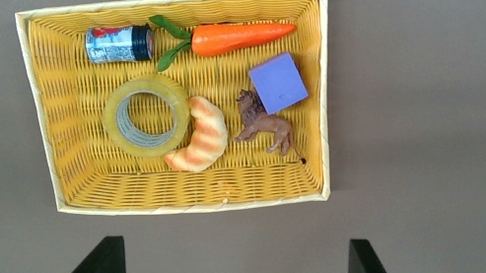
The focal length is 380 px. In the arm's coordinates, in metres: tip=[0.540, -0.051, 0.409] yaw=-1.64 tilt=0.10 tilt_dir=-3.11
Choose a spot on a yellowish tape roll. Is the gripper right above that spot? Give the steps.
Yellowish tape roll: at (130, 139)
Going straight down, the gripper lands at: (252, 94)
Error right in the image ≈ -0.172 m
Error up in the image ≈ -0.062 m
Image right, in the arm's axes = (cos(yaw), sin(yaw)) = (cos(-1.64), sin(-1.64)) = (-0.069, -0.998)
Image up, in the arm's axes = (-sin(yaw), cos(yaw)) = (0.998, -0.069)
Move = error right · image right + error up · image up = -0.172 · (-0.069, -0.998) + (-0.062) · (0.998, -0.069) = (-0.050, 0.176) m
Goal = tip + move = (0.540, -0.051) + (-0.050, 0.176) = (0.490, 0.125) m
Length of the move = √((-0.050)² + 0.176²) = 0.183 m
Lined up (within 0.02 m)? 0.183 ≥ 0.02, so no
